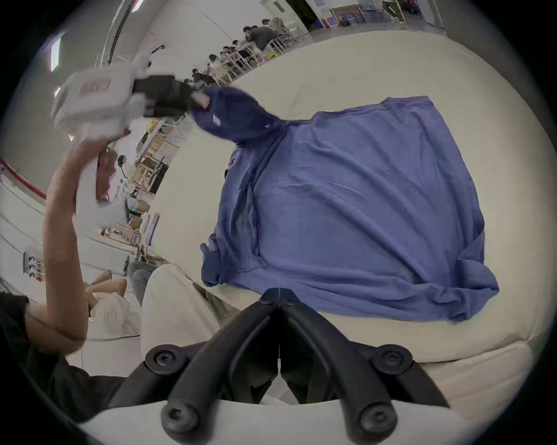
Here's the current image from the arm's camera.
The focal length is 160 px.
Point <251, 193> is how far from the camera in cm? Format: JSON
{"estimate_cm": 32}
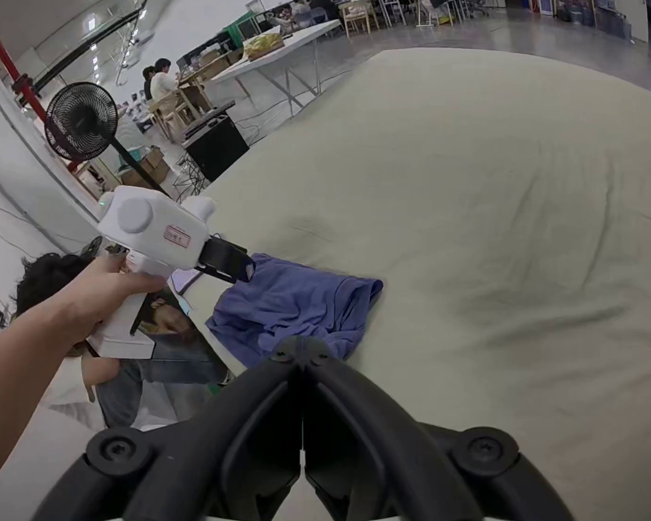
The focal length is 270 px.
Point <427, 83> is how far from the camera in cm? Format: JSON
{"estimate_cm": 74}
